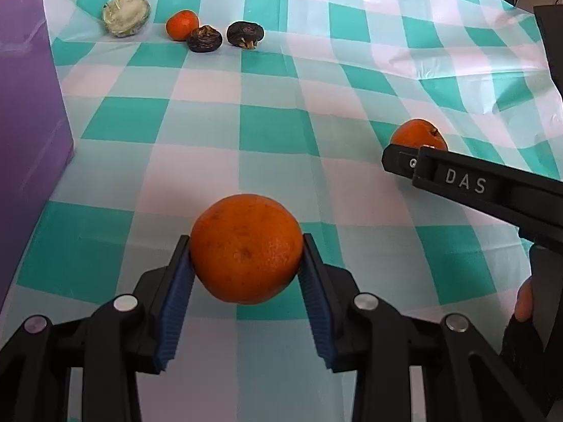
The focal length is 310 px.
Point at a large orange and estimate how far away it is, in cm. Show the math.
Pixel: (244, 241)
Edges: (201, 280), (292, 215)
Apparent span = √((292 - 201)² + (280 - 215)²) = 112 px
True span ≈ 3.9 cm
Distance = focal length × true span / apparent span = 310 × 3.9 / 112 = 10.8 cm
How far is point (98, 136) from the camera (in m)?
0.203
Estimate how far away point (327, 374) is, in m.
0.113
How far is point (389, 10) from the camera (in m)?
0.378
